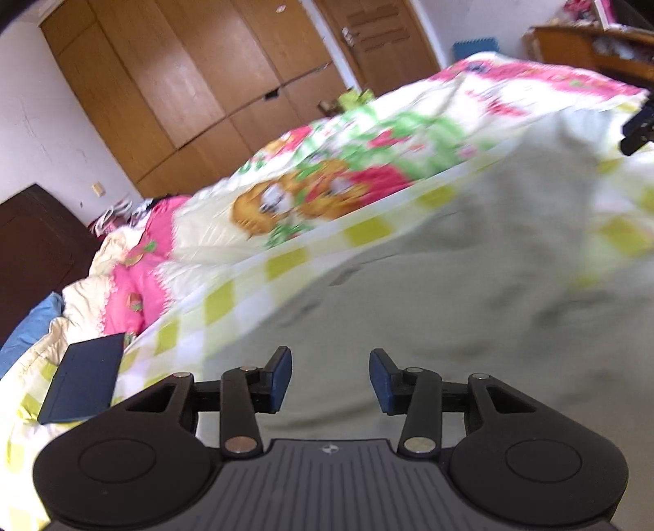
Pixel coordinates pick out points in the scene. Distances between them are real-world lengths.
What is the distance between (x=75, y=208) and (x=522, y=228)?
1.710m

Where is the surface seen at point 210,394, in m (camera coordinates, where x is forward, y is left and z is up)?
(0.092, 0.040, -0.037)

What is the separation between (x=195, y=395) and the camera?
89 mm

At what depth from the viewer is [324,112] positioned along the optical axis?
184.0 centimetres

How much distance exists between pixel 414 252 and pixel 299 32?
6.679 ft

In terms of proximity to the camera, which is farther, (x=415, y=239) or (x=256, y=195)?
(x=256, y=195)

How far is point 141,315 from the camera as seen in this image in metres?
0.526

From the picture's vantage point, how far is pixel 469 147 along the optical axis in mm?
438

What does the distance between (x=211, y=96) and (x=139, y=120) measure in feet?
1.725

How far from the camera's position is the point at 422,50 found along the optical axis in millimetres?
2149

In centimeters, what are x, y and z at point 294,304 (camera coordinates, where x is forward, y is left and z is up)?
(32.0, 3.6, -2.2)

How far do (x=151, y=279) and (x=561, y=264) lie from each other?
0.650 meters

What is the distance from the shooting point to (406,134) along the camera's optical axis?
579 millimetres

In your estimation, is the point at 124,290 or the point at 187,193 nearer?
the point at 124,290

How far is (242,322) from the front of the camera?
34.8 cm

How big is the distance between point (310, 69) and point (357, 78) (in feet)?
2.424

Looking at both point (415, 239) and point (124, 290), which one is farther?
point (124, 290)

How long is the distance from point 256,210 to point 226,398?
0.557m

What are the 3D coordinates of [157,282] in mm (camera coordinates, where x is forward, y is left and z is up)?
(525, 331, 2)

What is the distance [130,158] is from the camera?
5.449ft

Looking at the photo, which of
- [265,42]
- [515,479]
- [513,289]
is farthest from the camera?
[265,42]

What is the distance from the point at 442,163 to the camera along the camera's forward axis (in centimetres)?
43.4

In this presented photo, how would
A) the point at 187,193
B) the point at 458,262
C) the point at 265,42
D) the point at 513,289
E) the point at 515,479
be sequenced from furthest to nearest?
the point at 187,193
the point at 265,42
the point at 458,262
the point at 513,289
the point at 515,479
